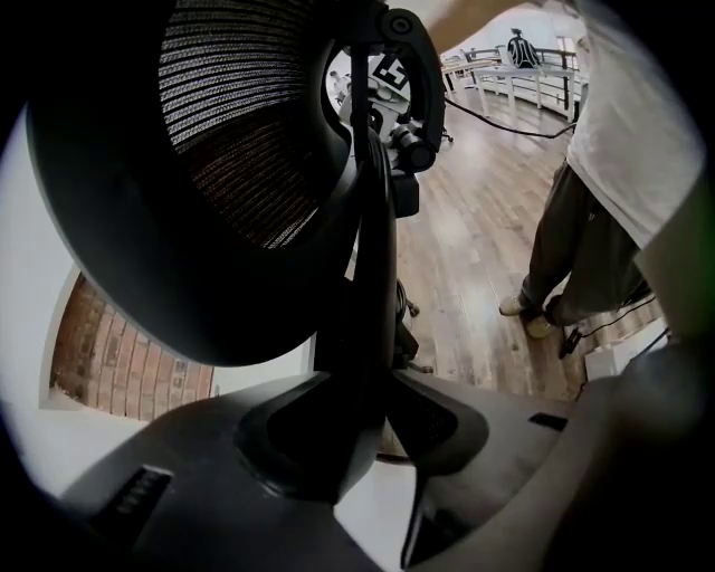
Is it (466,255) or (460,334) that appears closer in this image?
(460,334)

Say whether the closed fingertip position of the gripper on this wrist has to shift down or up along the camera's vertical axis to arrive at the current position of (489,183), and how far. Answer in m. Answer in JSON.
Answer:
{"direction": "up", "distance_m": 0.995}

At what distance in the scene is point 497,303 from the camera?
2.726 feet

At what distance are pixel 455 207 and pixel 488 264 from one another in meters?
0.624

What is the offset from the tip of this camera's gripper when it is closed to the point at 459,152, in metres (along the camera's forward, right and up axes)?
(1.429, 1.199, 1.676)

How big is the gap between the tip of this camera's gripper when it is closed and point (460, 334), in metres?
0.989

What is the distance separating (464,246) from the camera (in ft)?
3.568

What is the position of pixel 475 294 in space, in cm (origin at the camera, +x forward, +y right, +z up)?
(92.4, 71.4, -5.0)

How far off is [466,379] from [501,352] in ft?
0.788

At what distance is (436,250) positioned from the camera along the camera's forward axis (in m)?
1.188

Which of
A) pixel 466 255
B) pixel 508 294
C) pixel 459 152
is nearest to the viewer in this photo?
pixel 508 294

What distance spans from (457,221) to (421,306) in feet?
2.509

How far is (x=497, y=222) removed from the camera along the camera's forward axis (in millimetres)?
1014

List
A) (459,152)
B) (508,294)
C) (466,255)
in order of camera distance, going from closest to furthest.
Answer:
(508,294) < (466,255) < (459,152)

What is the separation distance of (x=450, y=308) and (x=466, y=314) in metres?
0.101

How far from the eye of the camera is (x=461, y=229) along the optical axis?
45.15 inches

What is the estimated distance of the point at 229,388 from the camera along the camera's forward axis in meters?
0.535

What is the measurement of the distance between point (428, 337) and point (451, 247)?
0.677 meters

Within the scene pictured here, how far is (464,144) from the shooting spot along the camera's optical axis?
5.131 ft

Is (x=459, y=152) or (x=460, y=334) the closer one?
(x=460, y=334)

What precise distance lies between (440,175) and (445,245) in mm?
966

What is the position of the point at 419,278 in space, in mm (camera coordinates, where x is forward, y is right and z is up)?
(1163, 426, 54)

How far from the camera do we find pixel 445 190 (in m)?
1.397

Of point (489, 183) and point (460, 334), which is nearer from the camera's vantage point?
point (460, 334)

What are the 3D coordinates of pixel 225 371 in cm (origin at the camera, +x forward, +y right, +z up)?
(59.3, -60.9, -38.6)

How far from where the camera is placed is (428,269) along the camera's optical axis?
1158 mm
